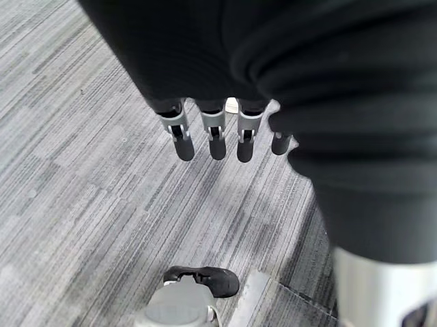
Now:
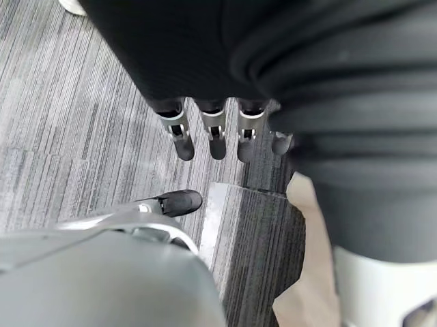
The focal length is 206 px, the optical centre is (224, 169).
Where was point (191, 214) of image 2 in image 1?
[223, 299]
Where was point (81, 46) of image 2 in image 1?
hidden
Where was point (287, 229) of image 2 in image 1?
out of view
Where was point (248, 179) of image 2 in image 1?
[292, 278]
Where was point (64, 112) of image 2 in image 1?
[146, 165]
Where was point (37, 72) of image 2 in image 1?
[137, 126]
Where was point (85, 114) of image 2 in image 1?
[162, 171]
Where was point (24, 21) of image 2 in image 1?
hidden
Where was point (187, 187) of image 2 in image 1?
[228, 267]
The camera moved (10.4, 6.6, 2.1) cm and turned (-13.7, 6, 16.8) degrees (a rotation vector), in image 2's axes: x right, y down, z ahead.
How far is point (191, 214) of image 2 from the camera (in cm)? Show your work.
Same point in image 1: (223, 299)
Lens distortion: small
Without the rotation = (223, 299) rotated by (13.7, -6, -16.8) degrees = (230, 237)
Disparity in x = 230 - 191 = 39 px
Pixels from centre = 230 - 224 = 6 px
Depth = (focal length * move right - pixels from centre * move ahead) / disparity = (206 * 10.4 - 6 * 2.1) / 39 = (2142.4 - 12.6) / 39 = 2129.8 / 39 = 54.6 cm
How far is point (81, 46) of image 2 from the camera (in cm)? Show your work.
Same point in image 1: hidden, so can't triangulate
Depth by eye ≈ 50.5 cm
